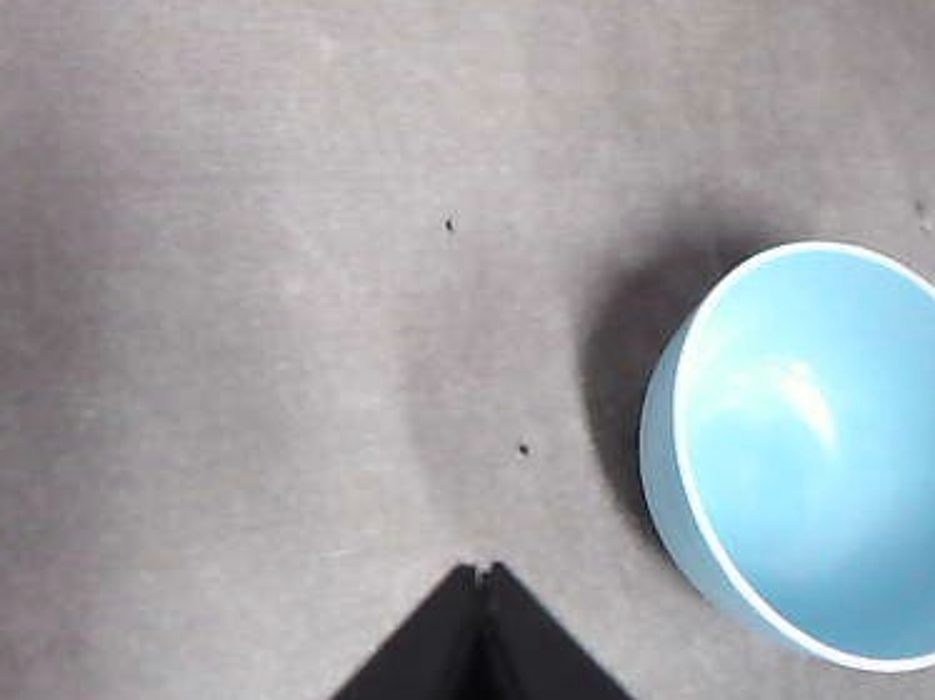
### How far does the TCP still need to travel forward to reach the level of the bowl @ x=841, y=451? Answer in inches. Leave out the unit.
9.0

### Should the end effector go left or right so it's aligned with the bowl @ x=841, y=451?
right

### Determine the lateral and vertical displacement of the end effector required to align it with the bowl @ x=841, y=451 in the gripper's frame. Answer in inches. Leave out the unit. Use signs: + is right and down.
4.6, 3.2

